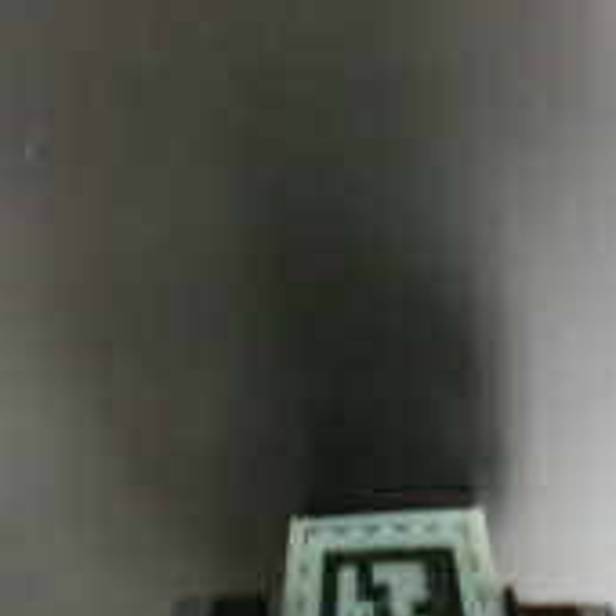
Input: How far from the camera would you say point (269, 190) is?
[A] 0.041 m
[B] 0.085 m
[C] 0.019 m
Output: B
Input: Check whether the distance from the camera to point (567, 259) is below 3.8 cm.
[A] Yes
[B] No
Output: B
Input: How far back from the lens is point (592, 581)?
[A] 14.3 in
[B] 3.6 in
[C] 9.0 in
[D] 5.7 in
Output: B
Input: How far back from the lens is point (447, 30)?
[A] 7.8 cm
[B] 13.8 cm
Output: A
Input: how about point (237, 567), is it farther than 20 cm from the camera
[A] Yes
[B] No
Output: B
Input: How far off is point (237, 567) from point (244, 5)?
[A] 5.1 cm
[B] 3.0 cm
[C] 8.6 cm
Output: A
